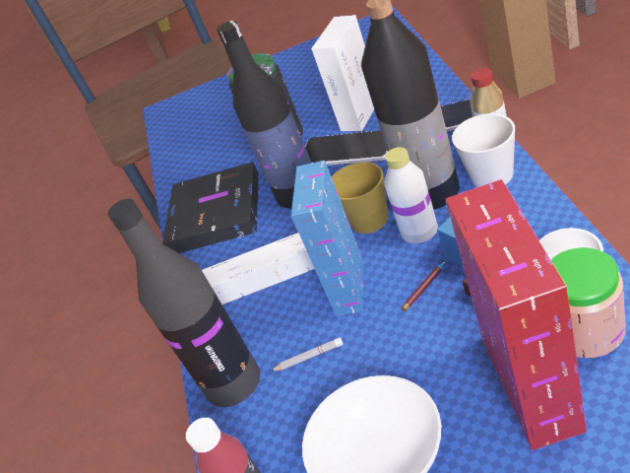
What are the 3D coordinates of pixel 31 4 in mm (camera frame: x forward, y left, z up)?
(2019, 743, 607)

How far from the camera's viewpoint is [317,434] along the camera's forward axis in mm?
834

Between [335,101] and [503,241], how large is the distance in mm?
647

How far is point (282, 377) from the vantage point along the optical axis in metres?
0.951

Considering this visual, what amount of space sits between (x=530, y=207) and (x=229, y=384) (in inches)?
18.52

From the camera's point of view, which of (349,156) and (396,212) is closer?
(396,212)

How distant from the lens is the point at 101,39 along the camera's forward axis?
7.059 ft

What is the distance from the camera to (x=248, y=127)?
110.7 centimetres

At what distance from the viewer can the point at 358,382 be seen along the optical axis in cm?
85.2

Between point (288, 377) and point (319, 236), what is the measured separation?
0.614 ft

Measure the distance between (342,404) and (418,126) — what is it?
0.381 meters

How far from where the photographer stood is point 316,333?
988 millimetres

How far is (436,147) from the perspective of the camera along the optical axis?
1029 millimetres

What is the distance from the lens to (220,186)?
125.7 centimetres

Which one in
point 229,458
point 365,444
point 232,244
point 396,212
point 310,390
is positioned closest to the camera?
point 229,458

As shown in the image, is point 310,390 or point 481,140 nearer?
point 310,390

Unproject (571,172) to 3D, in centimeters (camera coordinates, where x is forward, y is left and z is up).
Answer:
(204.9, -70.7, 17.5)
